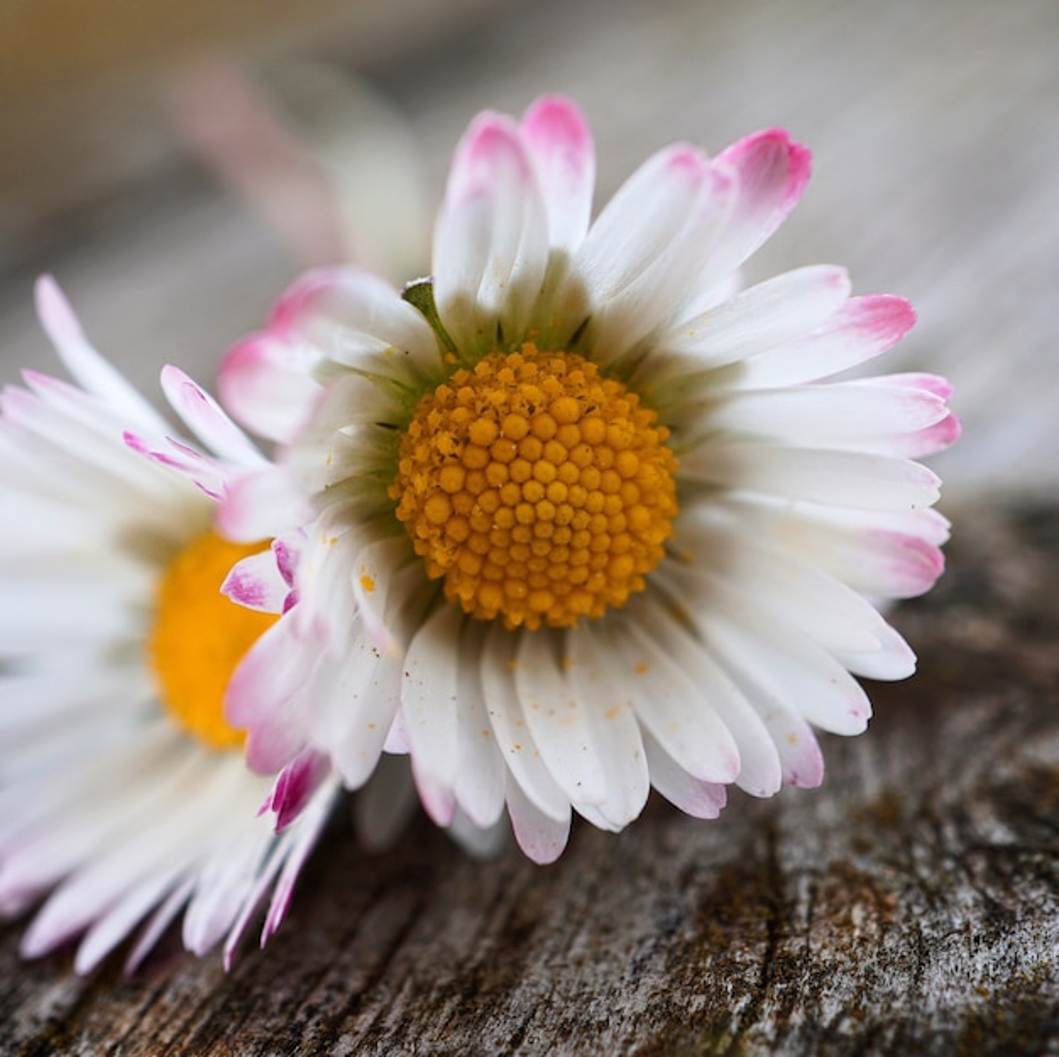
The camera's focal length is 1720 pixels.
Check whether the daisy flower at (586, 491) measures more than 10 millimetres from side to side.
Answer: Yes.
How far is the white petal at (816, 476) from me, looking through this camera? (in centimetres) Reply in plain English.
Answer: The estimated depth of the white petal at (816, 476) from the camera is 4.8 centimetres.
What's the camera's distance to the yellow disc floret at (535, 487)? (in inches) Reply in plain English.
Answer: The yellow disc floret at (535, 487) has a depth from the camera of 1.9 inches.
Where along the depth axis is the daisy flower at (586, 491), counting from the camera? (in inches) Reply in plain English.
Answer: The daisy flower at (586, 491) lies at roughly 1.9 inches from the camera.
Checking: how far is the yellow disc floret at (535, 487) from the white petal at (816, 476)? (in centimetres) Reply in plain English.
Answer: Taking depth into account, the yellow disc floret at (535, 487) and the white petal at (816, 476) are 0.8 centimetres apart.
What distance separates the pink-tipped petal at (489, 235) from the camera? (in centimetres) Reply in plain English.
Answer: Seen from the camera, the pink-tipped petal at (489, 235) lies at a depth of 4.4 centimetres.
